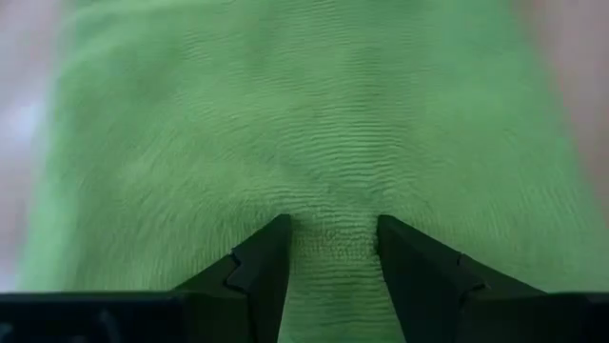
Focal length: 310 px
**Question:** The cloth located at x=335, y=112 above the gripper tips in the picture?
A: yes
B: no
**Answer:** A

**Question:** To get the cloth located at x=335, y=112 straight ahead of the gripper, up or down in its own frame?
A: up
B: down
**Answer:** A

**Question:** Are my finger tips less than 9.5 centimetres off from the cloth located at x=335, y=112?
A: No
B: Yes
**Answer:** B

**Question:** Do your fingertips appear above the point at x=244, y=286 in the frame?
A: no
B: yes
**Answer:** B

